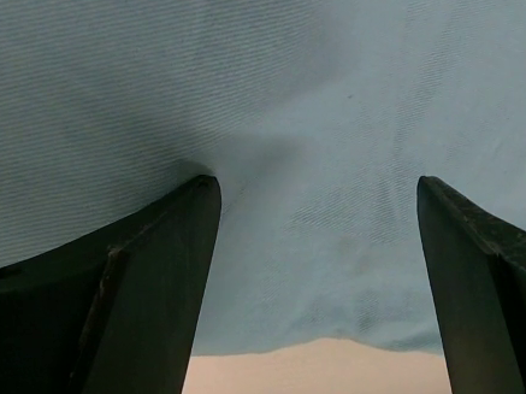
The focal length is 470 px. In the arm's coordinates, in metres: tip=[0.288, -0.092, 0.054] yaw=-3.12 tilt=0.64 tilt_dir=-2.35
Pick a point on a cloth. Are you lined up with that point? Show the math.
Cloth: at (319, 23)
Going straight down, the gripper lands at: (273, 138)
Gap right in the picture ≈ 0.020 m
Gap up in the picture ≈ 0.042 m
Picture right, in the arm's axes = (cos(yaw), sin(yaw)) = (cos(-3.12), sin(-3.12)) = (-1.000, -0.022)
Picture up, in the arm's axes = (-sin(yaw), cos(yaw)) = (0.022, -1.000)
Move = gap right · picture right + gap up · picture up = 0.020 · (-1.000, -0.022) + 0.042 · (0.022, -1.000) = (-0.019, -0.042) m
Goal = tip + move = (0.288, -0.092) + (-0.019, -0.042) = (0.269, -0.134) m
Distance to move = √((-0.019)² + (-0.042)²) = 0.046 m
Lined up (within 0.02 m)? 0.046 ≥ 0.02, so no
